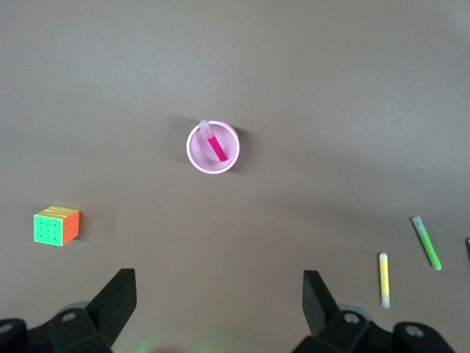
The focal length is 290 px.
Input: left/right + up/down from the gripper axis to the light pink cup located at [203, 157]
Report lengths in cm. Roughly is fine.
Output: 6 centimeters left / 7 centimeters up.
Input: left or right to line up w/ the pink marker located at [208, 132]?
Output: Left.
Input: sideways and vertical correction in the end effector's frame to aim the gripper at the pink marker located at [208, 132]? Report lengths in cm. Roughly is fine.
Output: 4 centimeters left / 11 centimeters up.
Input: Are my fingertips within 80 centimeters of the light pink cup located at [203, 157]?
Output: Yep.
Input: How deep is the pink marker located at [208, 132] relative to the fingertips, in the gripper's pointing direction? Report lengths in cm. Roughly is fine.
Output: 32 centimeters.
